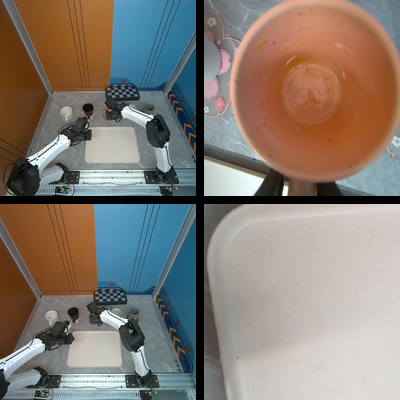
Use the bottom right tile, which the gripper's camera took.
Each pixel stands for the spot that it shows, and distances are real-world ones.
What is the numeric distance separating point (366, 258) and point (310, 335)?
0.07 m

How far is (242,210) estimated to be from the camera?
0.15m

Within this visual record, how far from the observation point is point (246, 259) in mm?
163

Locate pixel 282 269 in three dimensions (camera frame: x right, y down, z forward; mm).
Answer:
(-12, -20, 169)

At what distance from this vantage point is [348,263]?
180 mm

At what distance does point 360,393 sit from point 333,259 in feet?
0.30

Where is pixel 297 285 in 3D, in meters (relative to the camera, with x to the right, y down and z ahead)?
(-0.002, -0.011, 0.172)

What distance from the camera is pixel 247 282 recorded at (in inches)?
6.48

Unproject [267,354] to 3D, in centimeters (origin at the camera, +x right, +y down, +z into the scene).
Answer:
(-2.1, 3.1, 17.0)

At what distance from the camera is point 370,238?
18.2 cm

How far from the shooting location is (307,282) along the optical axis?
0.17m

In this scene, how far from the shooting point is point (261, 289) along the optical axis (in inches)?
6.57

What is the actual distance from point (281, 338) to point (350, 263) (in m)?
0.07

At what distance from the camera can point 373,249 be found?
184 millimetres

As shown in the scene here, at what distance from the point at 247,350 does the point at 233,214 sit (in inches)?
3.02

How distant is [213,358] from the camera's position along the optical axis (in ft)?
0.54
